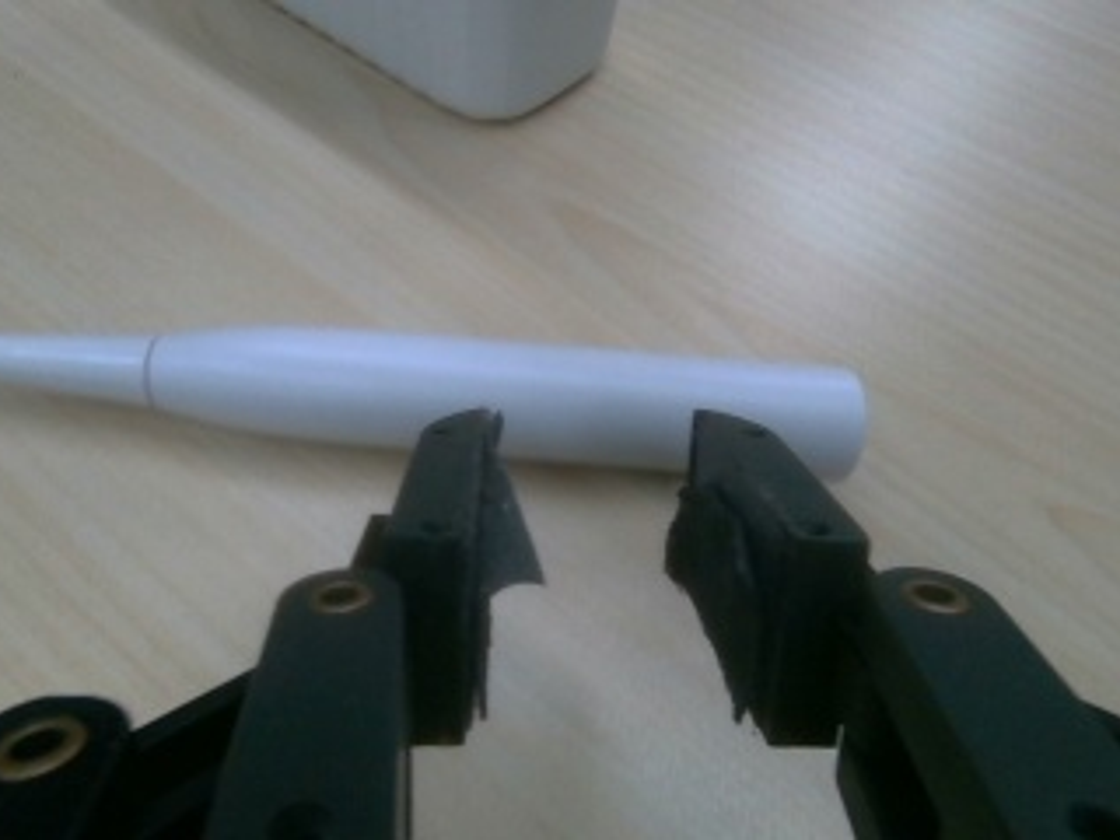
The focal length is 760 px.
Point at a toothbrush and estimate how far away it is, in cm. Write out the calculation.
Position in the image: (337, 386)
Edges: (317, 439), (325, 331)
Span in the image = sqrt((325 - 317)^2 + (439 - 331)^2) = 108 px
Real span: about 2.3 cm
Distance = focal length * real span / span in the image = 760 * 2.3 / 108 = 16.2 cm
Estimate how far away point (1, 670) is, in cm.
13.9
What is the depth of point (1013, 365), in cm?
20.3
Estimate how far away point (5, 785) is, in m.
0.053
